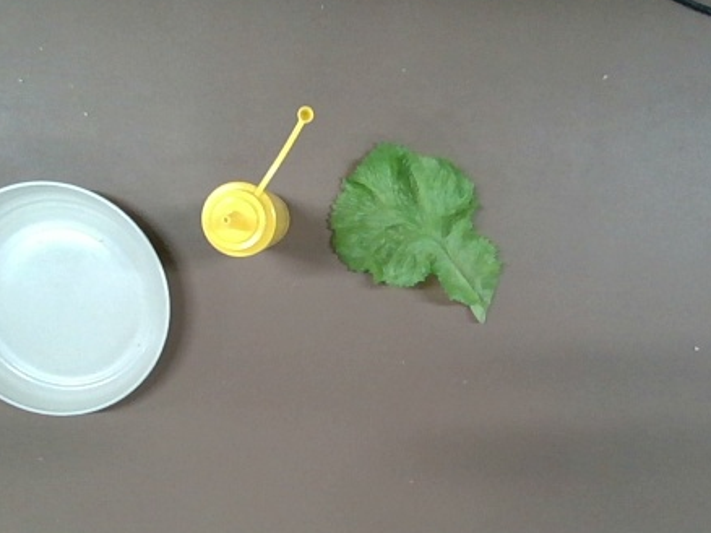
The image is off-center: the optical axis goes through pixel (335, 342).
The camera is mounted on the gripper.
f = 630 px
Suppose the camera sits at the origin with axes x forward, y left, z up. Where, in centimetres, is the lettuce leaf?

(52.3, -5.8, 11.1)

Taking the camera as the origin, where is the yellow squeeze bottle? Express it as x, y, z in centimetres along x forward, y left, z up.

(38.8, 5.5, 7.6)

